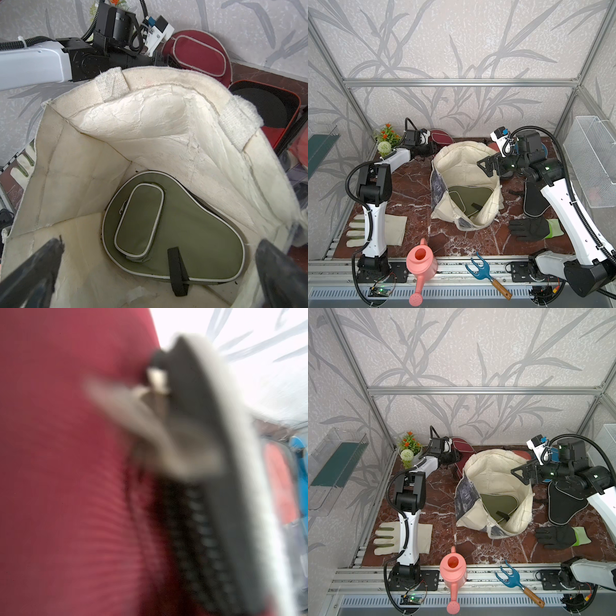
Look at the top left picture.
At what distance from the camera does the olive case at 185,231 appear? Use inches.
Somewhere near 15.1 in.
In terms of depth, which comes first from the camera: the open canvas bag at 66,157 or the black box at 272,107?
The open canvas bag, it seems.
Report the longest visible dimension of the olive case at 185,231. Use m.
My estimate is 0.264 m.
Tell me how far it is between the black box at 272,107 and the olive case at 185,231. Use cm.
Straight line: 32.4 cm.
